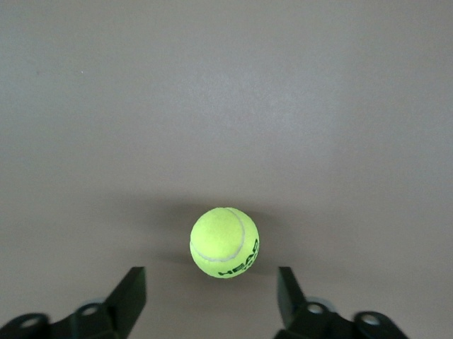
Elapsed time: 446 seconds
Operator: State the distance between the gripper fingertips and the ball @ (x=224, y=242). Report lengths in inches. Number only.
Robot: 3.1
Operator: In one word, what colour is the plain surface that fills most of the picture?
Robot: Grey
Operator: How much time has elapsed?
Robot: 446 seconds
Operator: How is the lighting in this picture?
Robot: The lighting is soft and even, with only faint, blurry shadows.
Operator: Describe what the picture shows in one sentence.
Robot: A yellow-green tennis ball rests on a plain grey surface between two black gripper fingers.
